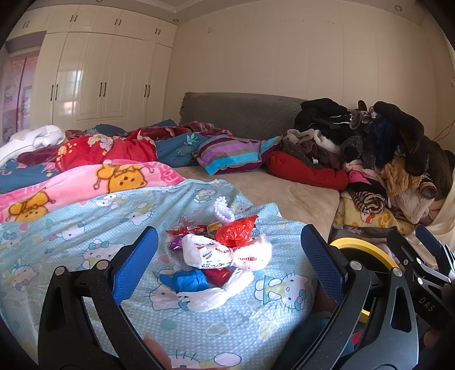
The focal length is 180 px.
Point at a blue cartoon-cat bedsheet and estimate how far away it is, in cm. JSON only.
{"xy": [278, 299], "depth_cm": 24.5}
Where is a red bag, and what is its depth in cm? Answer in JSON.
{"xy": [234, 234], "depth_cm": 29.2}
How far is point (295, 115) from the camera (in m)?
1.460
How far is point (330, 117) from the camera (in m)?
1.012
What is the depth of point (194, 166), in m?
1.003
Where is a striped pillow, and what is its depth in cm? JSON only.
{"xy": [221, 154], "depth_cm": 87.2}
